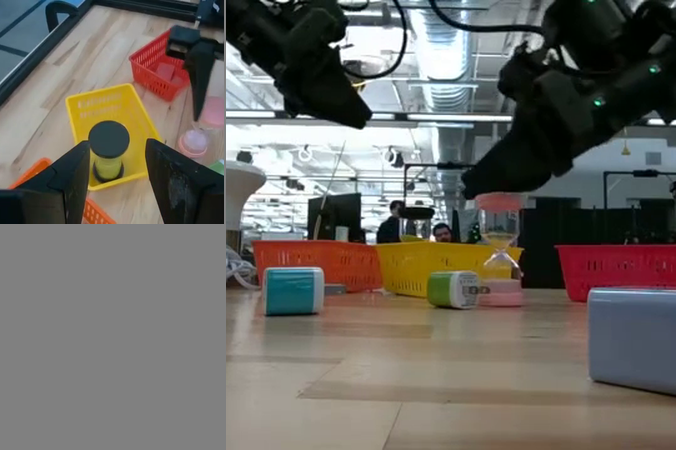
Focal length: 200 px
(1) In the gripper frame, how far must I translate up or down so I'm aligned with the black-capped cylinder at (x=108, y=149) in centimetres? Number only. Count down as positive.
Solution: 5
(2) How far forward must the end effector still travel before its fingertips draw level with the black-capped cylinder at (x=108, y=149) in centimetres? Number only.
Solution: 9
(3) Could you tell me how far to the left or right the pink hourglass-like cylinder at (x=206, y=127) is from the fingers in centimetres? Number only. Use signs: + is right.
Solution: 13
(4) how far forward along the approach axis is the pink hourglass-like cylinder at (x=206, y=127) relative to the finger tips
I need it in centimetres. Number only.
Solution: 14
